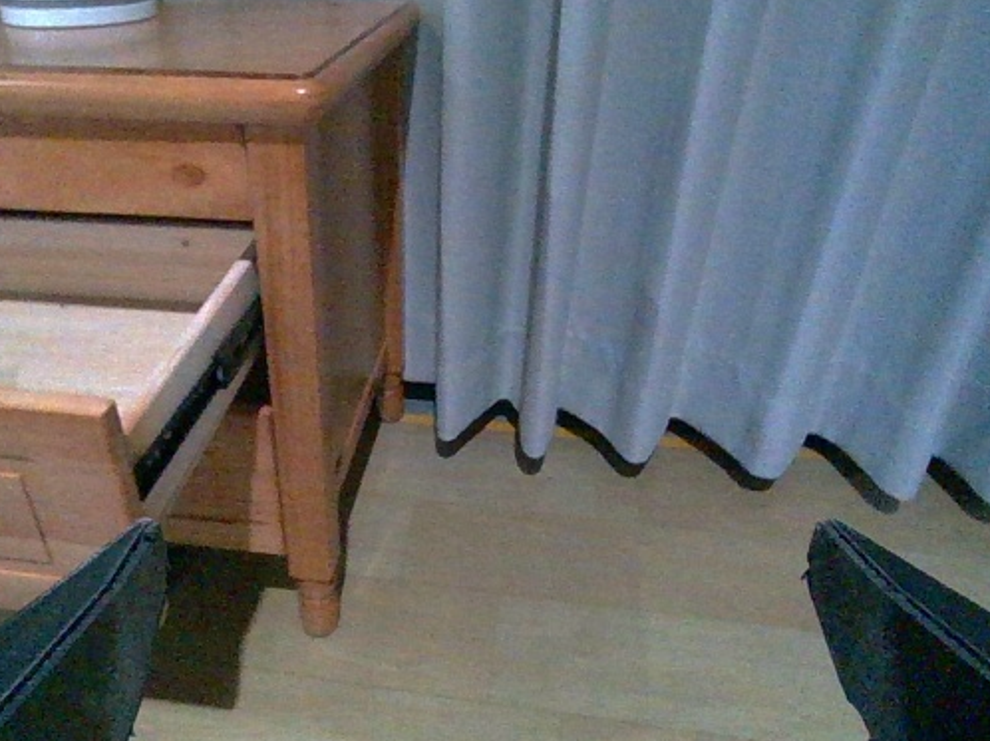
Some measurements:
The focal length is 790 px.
### From the wrist camera, does the nightstand at x=309, y=285 show up left or right of the gripper?
left

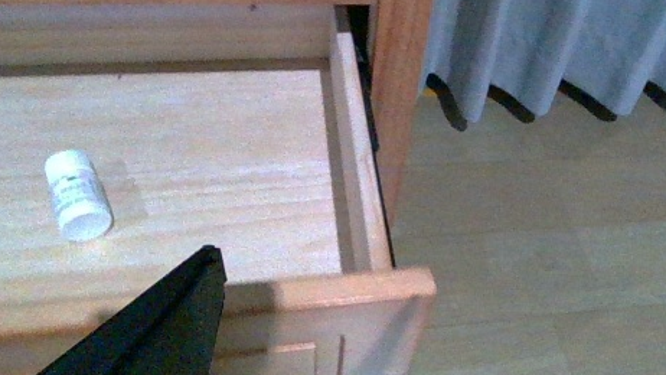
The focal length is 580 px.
### From the wrist camera, does the open drawer at x=355, y=163 show up left or right of the gripper?
left

